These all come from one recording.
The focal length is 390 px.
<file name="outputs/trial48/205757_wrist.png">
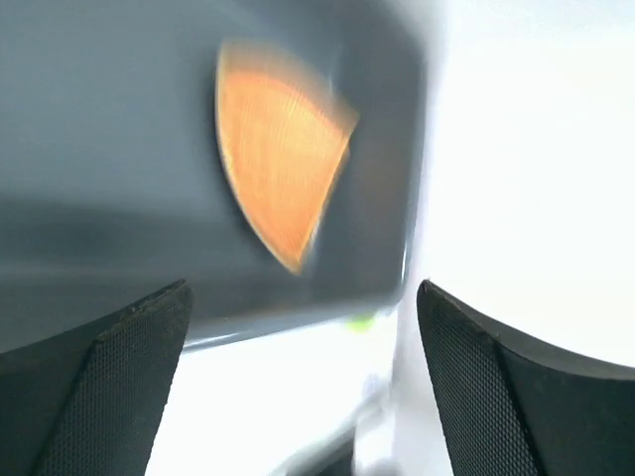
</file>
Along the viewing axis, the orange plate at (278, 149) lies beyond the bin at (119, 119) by 147 mm.
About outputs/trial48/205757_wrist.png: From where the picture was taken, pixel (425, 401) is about 847 mm away.
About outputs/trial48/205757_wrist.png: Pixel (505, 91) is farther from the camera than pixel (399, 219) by 233 mm.
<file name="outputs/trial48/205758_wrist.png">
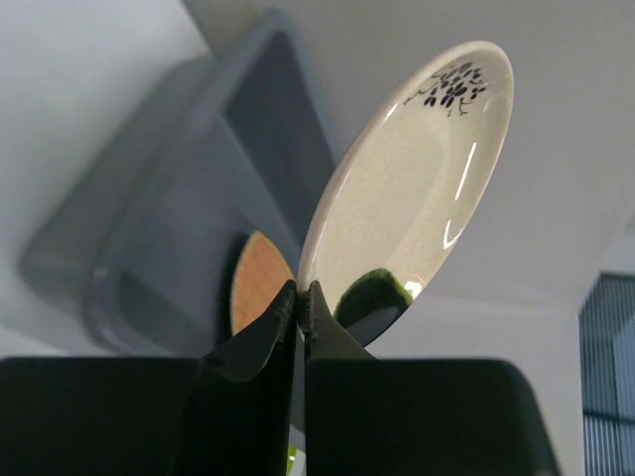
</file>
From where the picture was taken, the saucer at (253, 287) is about 591 mm away.
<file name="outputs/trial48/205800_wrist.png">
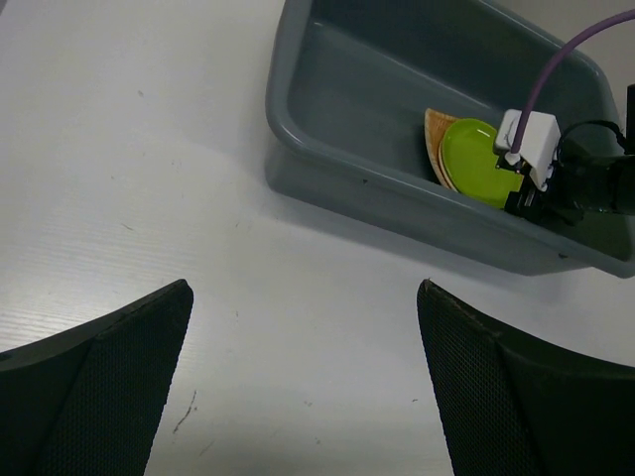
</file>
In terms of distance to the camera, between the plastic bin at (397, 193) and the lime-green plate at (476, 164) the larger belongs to the lime-green plate.
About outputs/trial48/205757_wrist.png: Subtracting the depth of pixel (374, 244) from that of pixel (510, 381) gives -486 mm.
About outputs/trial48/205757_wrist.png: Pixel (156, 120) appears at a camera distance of 383 mm.
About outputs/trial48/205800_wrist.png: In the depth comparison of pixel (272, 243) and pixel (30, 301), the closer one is pixel (30, 301).
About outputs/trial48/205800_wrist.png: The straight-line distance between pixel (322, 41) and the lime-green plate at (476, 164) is 302 mm.
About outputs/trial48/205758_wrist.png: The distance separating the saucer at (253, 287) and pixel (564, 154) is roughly 471 mm.
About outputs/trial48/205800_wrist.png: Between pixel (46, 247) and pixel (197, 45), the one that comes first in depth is pixel (46, 247).
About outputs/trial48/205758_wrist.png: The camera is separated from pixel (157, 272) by 445 mm.
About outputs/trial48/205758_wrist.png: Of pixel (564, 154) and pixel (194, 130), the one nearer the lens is pixel (194, 130).
